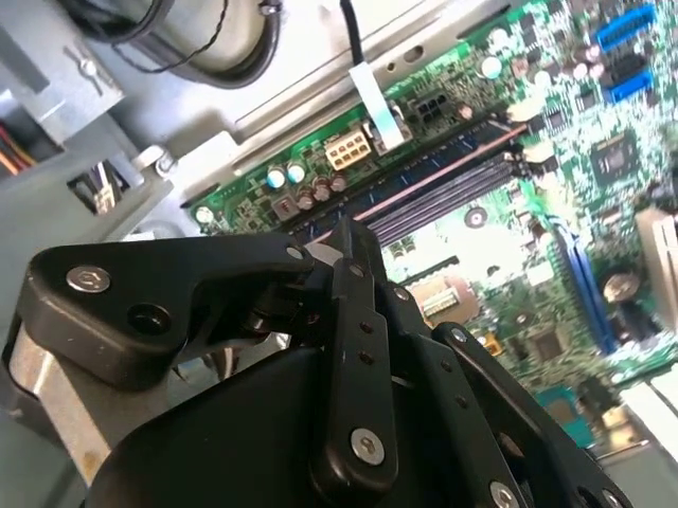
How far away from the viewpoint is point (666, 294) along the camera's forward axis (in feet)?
0.753

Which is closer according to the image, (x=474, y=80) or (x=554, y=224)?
(x=474, y=80)

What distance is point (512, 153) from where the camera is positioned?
7.61 inches

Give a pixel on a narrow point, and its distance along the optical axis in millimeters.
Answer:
(354,239), 143 millimeters

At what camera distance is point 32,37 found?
13.4 cm

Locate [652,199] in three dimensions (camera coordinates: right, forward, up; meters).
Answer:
(0.164, 0.216, 0.028)

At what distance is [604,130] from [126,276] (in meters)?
0.216

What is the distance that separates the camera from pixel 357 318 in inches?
3.70

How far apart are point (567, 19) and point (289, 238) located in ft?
0.518

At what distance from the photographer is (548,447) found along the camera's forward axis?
0.085 meters

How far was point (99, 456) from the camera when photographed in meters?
0.058

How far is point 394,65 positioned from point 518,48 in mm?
54

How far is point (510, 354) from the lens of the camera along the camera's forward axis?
10.26 inches

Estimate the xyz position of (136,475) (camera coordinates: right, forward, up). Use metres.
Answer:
(-0.025, 0.051, -0.027)

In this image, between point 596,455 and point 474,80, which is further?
point 596,455

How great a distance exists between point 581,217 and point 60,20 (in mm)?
240

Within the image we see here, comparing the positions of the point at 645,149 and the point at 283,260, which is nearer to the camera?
the point at 283,260

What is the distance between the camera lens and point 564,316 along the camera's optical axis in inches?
9.81
